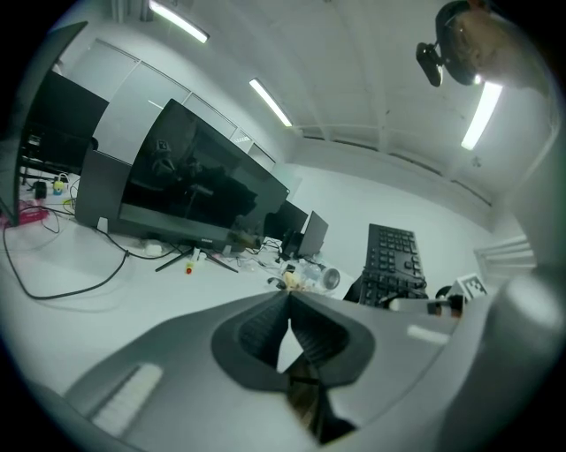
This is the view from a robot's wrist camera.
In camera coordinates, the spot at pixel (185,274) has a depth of 0.38 m.
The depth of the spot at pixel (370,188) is 2.54 m.
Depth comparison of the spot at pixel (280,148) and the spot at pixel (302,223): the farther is the spot at pixel (280,148).
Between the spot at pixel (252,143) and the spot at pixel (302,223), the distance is 2.65 m.
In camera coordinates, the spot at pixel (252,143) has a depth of 2.90 m.
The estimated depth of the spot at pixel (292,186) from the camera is 3.31 m.
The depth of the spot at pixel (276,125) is 3.10 m.
